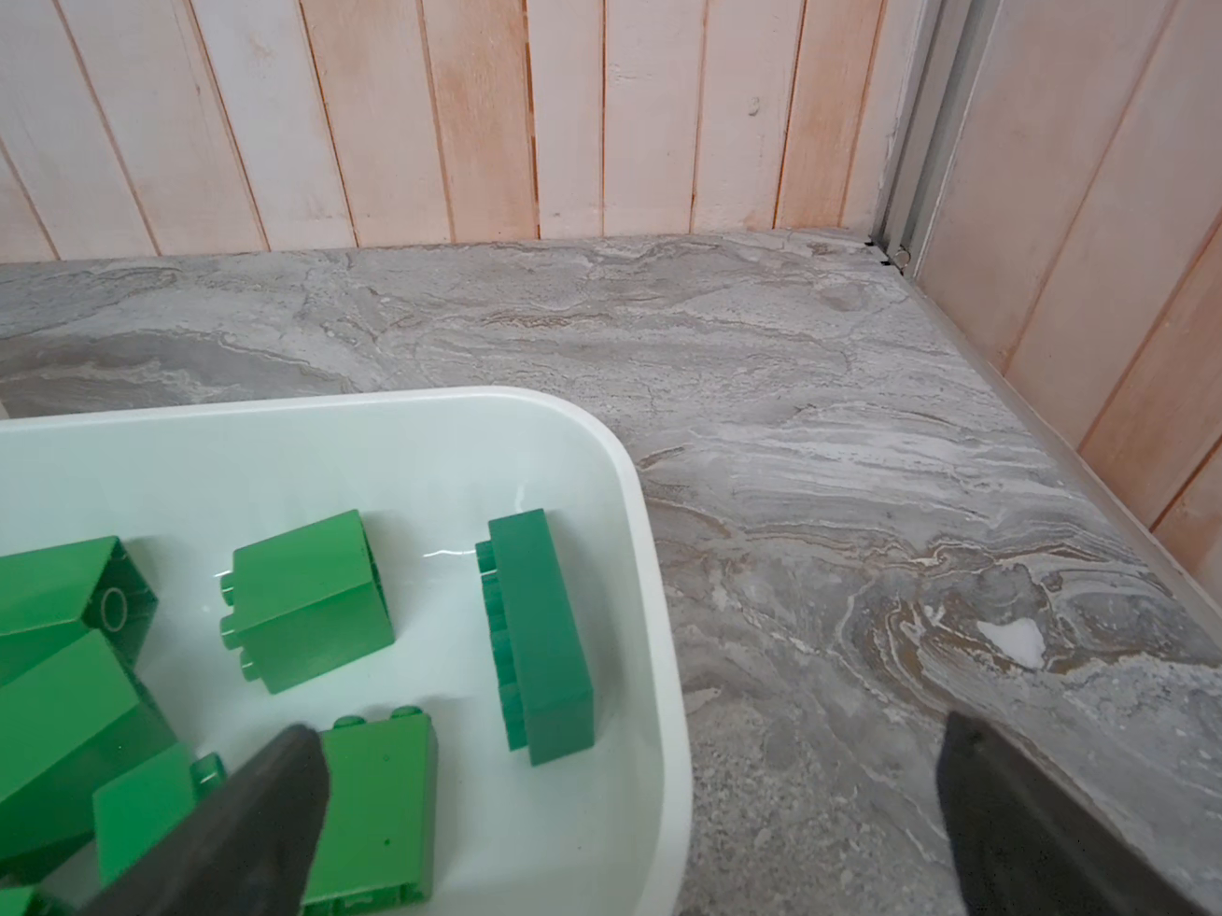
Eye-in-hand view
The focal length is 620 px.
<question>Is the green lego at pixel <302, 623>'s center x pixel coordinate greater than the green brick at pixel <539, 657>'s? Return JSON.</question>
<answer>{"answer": "no"}</answer>
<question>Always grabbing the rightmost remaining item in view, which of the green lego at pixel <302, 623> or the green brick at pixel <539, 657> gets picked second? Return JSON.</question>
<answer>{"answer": "the green lego"}</answer>
